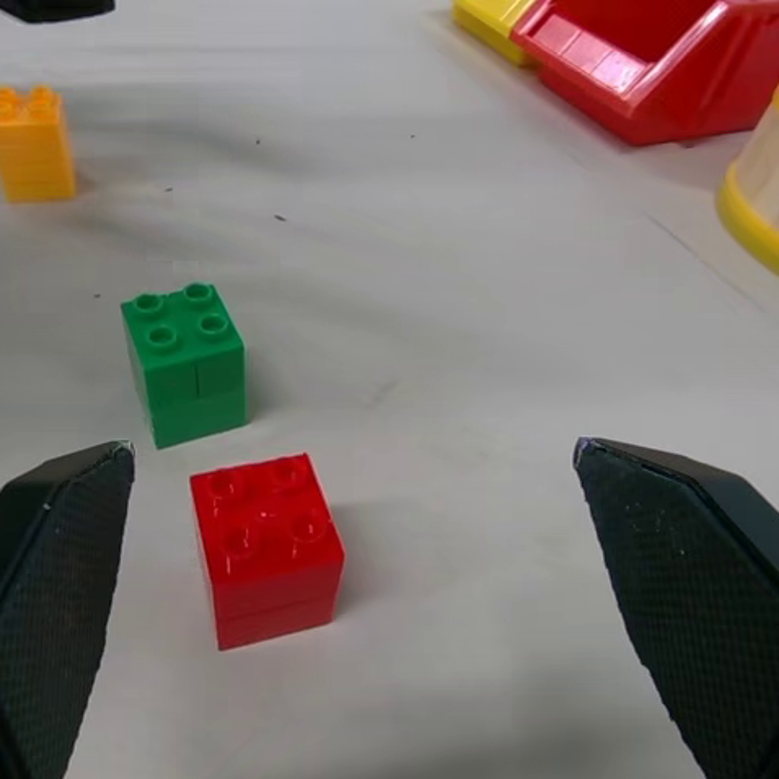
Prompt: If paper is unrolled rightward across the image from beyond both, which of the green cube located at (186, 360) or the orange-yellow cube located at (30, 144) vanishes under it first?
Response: The orange-yellow cube

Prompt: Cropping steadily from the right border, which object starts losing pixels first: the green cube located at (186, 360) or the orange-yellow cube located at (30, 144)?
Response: The green cube

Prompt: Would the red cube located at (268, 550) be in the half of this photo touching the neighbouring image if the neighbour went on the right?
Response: No

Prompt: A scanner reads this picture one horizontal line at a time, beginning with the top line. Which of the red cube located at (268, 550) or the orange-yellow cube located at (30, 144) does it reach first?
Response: The orange-yellow cube

